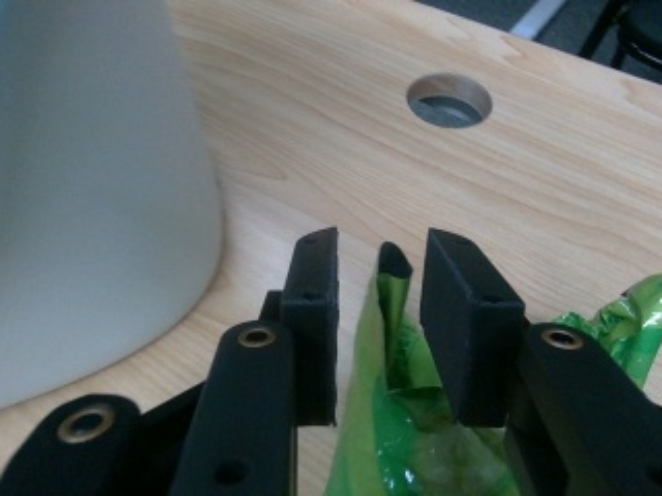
Q: Checking: how far is the spot at (x=512, y=180) from my camera right now in millimetres? A rough figure will do.
A: approximately 228 millimeters
Q: The spot at (x=63, y=387) from the spot at (x=238, y=180), distance in millimetres? A rough figure will do.
A: approximately 119 millimeters
Q: For the spot at (x=491, y=139) and the spot at (x=543, y=42), whose distance to the camera is larger?
A: the spot at (x=543, y=42)
Q: Can you measure the spot at (x=543, y=42) to the spot at (x=491, y=139) in millimetres? A rough figure will do.
A: approximately 1236 millimeters
Q: What's the distance to the spot at (x=63, y=387) from the camera position in millimetres? A rough figure will do.
A: approximately 173 millimeters
Q: If I drew a straight line from the spot at (x=44, y=383) to the spot at (x=512, y=180), how long would it be in millimetres? A rough figure will do.
A: approximately 223 millimeters
Q: From the camera's viewpoint, is the spot at (x=32, y=296) closer in than the spot at (x=44, y=383)?
A: yes
Q: What's the camera depth reading for the spot at (x=238, y=180) in millimetres? A rough figure will do.
A: approximately 230 millimeters
